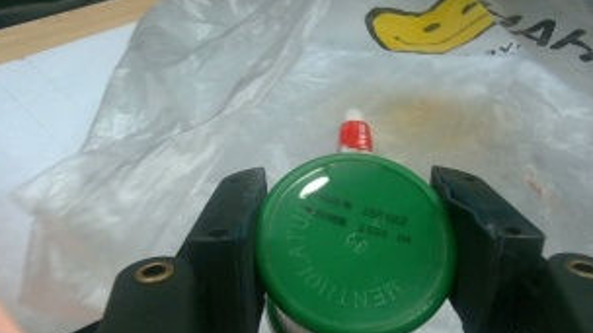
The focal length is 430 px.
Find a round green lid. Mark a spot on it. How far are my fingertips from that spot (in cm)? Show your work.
Where the fingertips would meet: pixel (344, 212), depth ≈ 10.8 cm
Round green lid: pixel (355, 242), depth ≈ 7.4 cm
Forward = object depth - fingertip depth = 7.4 - 10.8 = -3.4 cm
Right of the fingertips ≈ 0.0 cm
Down from the fingertips ≈ 0.7 cm
Total distance = sqrt(forward^2 + right^2 + down^2) = sqrt((-3.4)^2 + 0.0^2 + 0.7^2) = 3.5 cm
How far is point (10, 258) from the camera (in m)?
0.228
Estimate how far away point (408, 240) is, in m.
0.075
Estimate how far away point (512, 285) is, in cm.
6.6
